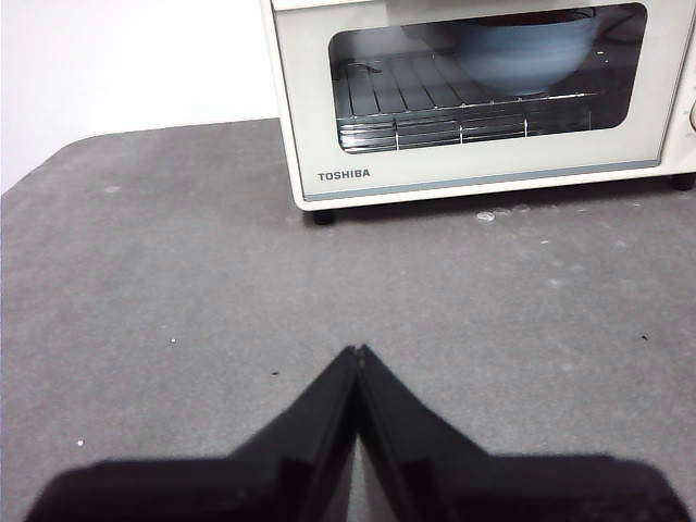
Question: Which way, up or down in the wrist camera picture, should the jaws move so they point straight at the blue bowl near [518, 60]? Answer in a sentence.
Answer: Head up to aim at the blue bowl near [518, 60].

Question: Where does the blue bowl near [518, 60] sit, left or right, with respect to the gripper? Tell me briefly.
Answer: Looks like right.

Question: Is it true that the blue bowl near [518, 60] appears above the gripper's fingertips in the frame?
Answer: Yes.

